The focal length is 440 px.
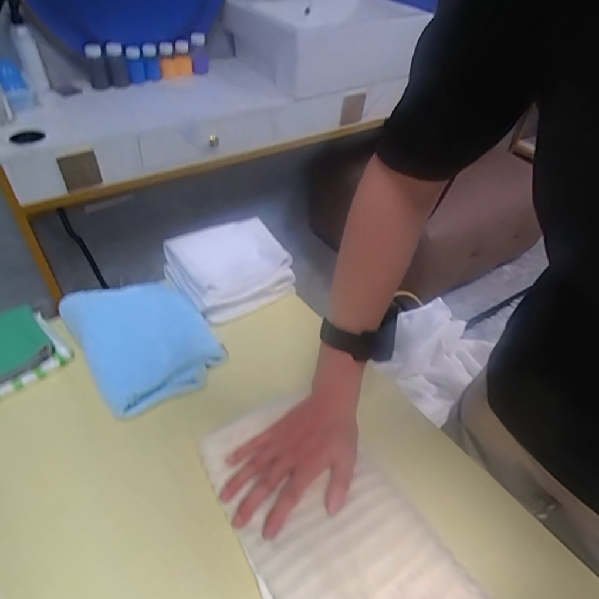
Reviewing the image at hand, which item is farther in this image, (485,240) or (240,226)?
(485,240)

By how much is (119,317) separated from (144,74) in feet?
3.291

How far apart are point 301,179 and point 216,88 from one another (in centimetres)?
88.4

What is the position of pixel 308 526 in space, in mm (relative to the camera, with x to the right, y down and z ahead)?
(9, 222, 414)

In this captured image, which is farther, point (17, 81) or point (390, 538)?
point (17, 81)

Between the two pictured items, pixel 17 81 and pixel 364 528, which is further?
pixel 17 81

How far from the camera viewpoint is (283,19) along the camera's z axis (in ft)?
4.620

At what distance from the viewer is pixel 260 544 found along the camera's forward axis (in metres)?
0.405

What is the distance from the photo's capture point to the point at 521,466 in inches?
20.29

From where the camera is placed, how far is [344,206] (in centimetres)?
224.5

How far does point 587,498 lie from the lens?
44.5cm

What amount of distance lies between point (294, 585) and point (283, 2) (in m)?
1.599

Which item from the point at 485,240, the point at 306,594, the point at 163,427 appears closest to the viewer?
the point at 306,594

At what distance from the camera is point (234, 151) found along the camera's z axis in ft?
4.162

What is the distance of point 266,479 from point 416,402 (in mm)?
548

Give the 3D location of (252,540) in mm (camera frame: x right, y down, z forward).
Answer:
(-46, 234, 410)

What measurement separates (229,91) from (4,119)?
1.910 feet

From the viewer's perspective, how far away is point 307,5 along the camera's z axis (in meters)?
1.446

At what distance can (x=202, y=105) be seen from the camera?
1260mm

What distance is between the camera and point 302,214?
2162 mm

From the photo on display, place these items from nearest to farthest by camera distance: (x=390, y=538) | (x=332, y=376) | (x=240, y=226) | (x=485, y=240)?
(x=390, y=538)
(x=332, y=376)
(x=240, y=226)
(x=485, y=240)

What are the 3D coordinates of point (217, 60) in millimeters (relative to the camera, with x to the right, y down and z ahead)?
(-256, -741, 1403)

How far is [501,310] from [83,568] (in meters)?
1.729
